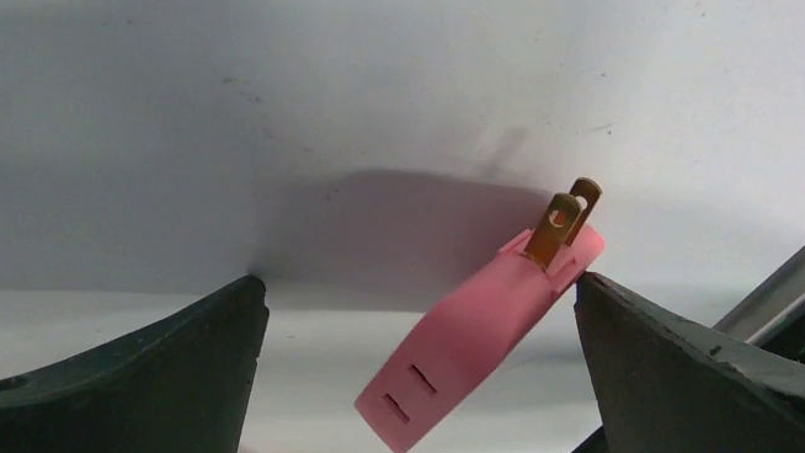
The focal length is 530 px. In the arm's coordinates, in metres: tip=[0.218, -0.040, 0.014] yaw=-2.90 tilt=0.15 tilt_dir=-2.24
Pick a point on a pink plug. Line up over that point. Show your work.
Pink plug: pixel (465, 334)
Spot straight below the gripper: (419, 285)
Offset right in the picture ≈ 0.006 m
Offset up in the picture ≈ 0.018 m (as if seen from straight overhead; perspective puts the point's pixel below the landing spot)
Picture right, in the arm's axes = (cos(yaw), sin(yaw)) = (cos(-2.90), sin(-2.90)) = (-0.971, -0.239)
Picture up, in the arm's axes = (-sin(yaw), cos(yaw)) = (0.239, -0.971)
Move = offset right × picture right + offset up × picture up = 0.006 × (-0.971, -0.239) + 0.018 × (0.239, -0.971) = (-0.002, -0.019) m
New position = tip + move = (0.218, -0.040) + (-0.002, -0.019) = (0.216, -0.059) m
Distance to move = √((-0.002)² + (-0.019)²) = 0.019 m
Already lined up (within 0.02 m)? 0.019 < 0.02, so yes
